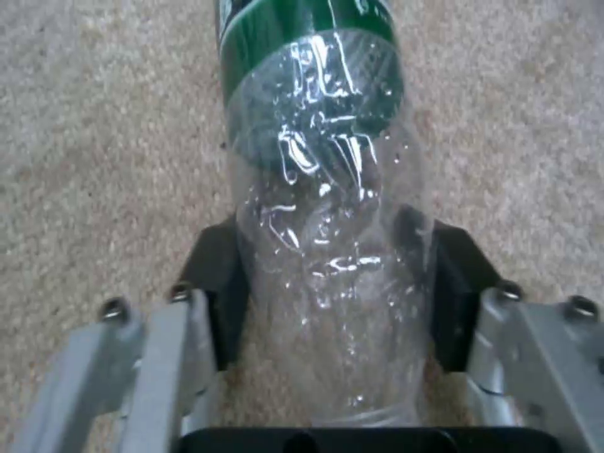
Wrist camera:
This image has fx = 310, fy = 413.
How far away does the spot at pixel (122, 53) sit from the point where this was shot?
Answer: 17.1 centimetres
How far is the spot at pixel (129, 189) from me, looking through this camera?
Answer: 14.7 centimetres
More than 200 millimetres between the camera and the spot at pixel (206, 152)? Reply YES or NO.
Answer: NO
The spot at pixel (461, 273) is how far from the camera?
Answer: 9.3 centimetres
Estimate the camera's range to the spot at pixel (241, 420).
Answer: 12.2 centimetres
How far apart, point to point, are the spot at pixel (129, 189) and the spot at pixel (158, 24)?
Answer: 8.1 centimetres
